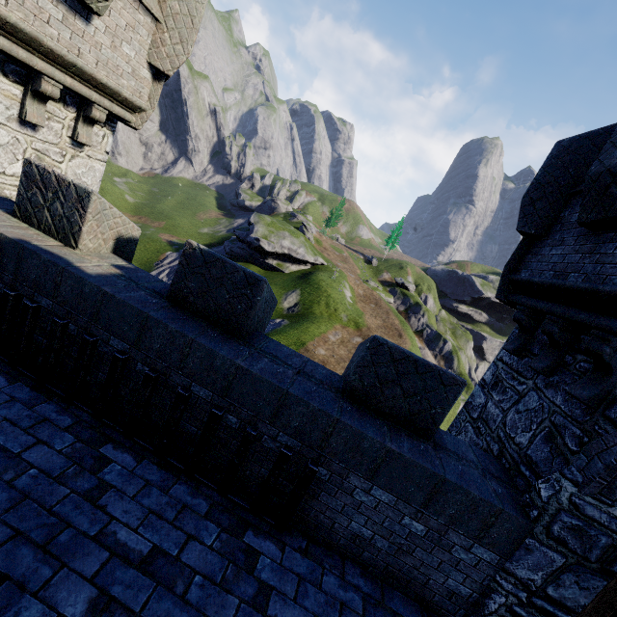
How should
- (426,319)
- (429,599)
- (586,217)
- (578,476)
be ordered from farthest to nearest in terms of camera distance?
(426,319) → (586,217) → (429,599) → (578,476)

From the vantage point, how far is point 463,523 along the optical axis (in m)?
3.64

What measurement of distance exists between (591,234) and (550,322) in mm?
1372

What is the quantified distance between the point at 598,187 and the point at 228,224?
233 feet

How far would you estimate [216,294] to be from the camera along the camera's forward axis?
4504mm

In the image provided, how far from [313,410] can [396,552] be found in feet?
6.88

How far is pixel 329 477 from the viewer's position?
390 centimetres

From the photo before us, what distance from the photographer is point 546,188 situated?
585 centimetres

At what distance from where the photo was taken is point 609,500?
128 inches

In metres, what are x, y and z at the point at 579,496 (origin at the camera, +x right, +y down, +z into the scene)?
(2.91, 2.02, 3.31)

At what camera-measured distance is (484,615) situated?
3.73 meters

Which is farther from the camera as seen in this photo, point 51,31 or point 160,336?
point 51,31

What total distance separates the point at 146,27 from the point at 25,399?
24.2ft

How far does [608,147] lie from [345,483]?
18.5ft

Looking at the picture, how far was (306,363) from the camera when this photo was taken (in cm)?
479

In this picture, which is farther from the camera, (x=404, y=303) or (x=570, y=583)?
(x=404, y=303)

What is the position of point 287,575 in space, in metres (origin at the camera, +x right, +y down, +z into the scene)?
(-0.24, 3.03, 3.51)

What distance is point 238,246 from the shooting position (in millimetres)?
48875

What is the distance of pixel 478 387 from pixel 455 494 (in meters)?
3.32

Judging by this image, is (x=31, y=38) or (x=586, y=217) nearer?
(x=586, y=217)

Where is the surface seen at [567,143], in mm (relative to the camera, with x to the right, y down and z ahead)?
(4821, -3080, 5746)

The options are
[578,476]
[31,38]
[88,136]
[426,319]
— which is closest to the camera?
[578,476]

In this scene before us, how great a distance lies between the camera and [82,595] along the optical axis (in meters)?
2.63
